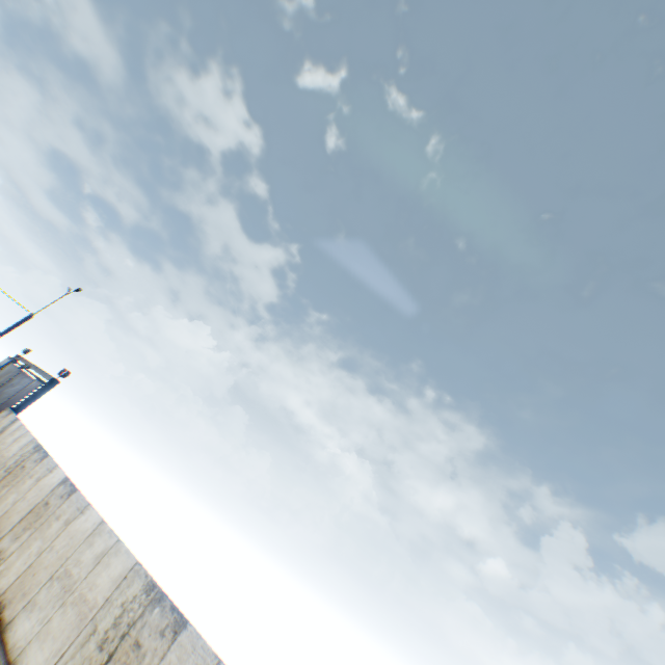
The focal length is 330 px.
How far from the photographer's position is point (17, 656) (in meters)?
7.88

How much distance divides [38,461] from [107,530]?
6.85m

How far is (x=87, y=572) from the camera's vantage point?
29.3ft

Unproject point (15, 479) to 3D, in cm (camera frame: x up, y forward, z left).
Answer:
(-593, 1342, 1281)

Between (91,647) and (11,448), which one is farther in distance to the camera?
(11,448)

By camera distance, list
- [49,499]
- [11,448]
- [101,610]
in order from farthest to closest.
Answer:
[11,448]
[49,499]
[101,610]

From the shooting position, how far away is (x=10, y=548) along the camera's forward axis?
34.8 feet

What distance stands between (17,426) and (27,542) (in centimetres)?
919

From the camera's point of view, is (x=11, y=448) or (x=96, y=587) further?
(x=11, y=448)

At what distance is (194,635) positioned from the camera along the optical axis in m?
6.89

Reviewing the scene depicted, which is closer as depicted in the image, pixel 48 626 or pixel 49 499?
pixel 48 626

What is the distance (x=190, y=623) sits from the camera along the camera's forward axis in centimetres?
714

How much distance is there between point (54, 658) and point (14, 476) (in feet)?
30.2

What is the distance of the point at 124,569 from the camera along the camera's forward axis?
28.2ft

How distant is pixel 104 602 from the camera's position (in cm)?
813

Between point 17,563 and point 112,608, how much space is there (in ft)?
15.7

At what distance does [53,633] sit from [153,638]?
10.1 feet

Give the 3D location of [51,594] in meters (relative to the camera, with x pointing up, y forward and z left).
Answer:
(-6.95, 8.80, 7.44)

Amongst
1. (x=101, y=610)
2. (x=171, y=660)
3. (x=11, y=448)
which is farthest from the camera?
(x=11, y=448)

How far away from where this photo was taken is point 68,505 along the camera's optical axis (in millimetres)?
11180

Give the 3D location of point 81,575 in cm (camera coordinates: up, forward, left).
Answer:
(-652, 894, 675)

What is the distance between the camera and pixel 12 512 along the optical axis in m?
11.9

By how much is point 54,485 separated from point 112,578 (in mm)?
5916
